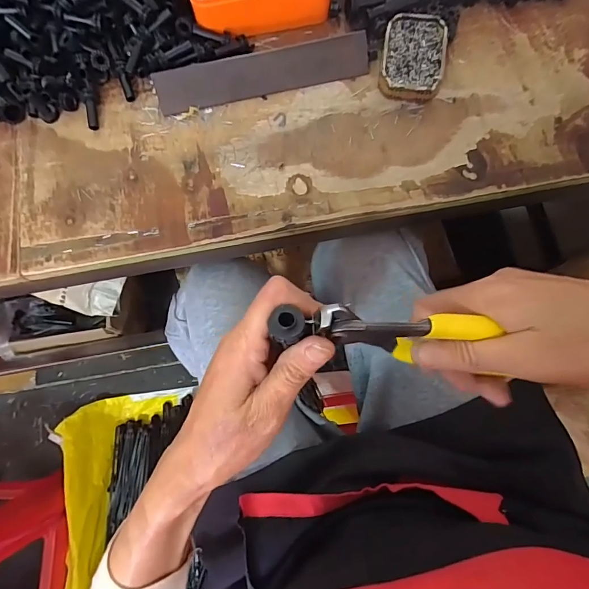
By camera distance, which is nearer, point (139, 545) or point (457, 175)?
point (139, 545)

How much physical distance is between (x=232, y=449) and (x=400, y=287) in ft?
0.906

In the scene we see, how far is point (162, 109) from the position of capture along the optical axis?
1.335 ft

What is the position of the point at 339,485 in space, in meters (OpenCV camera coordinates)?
(0.046, 0.198, 0.410)

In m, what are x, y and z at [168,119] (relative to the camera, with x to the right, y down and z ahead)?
(-0.130, -0.181, 0.409)

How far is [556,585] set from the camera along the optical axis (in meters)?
0.204

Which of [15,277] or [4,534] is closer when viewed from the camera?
[15,277]

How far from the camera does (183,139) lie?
1.326 ft

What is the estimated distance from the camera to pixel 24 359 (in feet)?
3.002

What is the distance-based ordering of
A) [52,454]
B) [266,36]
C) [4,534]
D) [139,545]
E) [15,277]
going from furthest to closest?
1. [52,454]
2. [4,534]
3. [266,36]
4. [15,277]
5. [139,545]

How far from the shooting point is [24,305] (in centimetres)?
93.5

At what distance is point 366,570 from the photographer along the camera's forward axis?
0.379 meters

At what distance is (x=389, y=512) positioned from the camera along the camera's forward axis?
38.2 cm

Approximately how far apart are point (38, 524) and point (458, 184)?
41.36 inches

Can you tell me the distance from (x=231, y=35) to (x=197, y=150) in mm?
130

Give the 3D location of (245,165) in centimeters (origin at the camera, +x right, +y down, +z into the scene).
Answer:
(-4.9, -13.0, 39.8)

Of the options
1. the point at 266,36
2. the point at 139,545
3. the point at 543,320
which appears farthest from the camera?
the point at 266,36

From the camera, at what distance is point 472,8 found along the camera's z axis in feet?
1.400

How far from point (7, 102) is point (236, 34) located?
0.791ft

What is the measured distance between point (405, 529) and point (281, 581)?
0.133 m

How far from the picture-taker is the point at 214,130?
406mm

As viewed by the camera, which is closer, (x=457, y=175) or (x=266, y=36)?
(x=457, y=175)

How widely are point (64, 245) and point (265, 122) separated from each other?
0.763 feet
